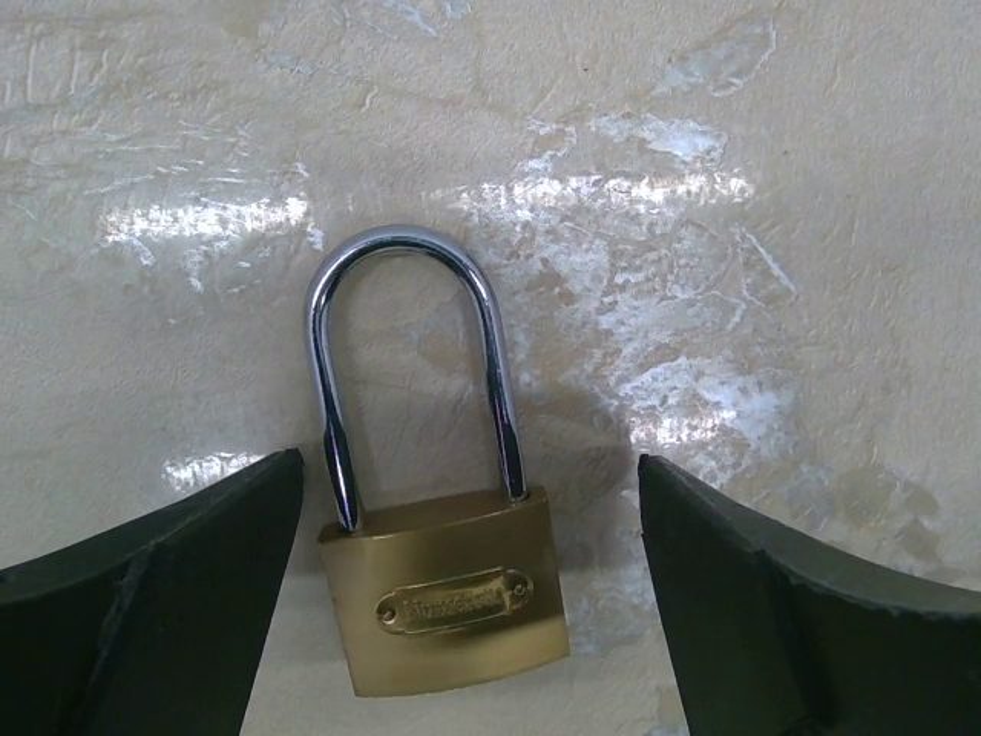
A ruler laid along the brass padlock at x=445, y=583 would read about 4.5 inches.
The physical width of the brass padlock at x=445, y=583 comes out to 1.9 inches.
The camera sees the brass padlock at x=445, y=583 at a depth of 5.7 inches.
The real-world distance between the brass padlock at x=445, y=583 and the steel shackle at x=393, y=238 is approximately 3.3 inches.
